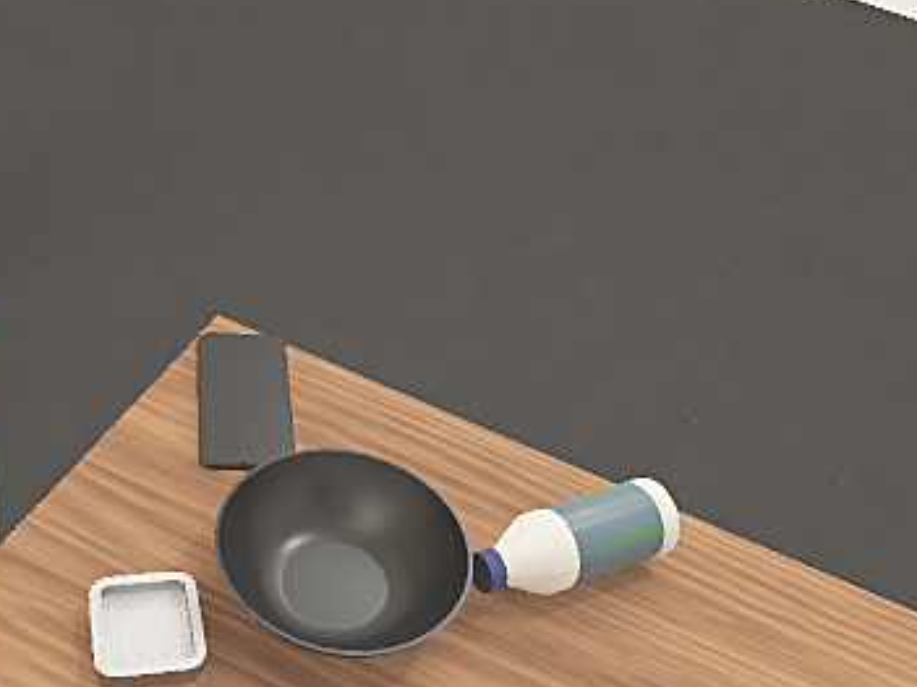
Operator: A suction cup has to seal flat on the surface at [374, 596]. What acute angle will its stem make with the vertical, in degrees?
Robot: 1
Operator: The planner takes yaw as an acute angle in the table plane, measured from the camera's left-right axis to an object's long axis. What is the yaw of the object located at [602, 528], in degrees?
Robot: 31
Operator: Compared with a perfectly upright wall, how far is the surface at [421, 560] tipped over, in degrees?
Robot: 46
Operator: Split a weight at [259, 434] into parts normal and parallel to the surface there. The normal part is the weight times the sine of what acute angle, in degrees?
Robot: 90
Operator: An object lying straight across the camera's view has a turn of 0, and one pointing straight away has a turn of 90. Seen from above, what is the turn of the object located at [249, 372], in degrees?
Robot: 80
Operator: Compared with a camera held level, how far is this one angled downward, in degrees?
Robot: 38
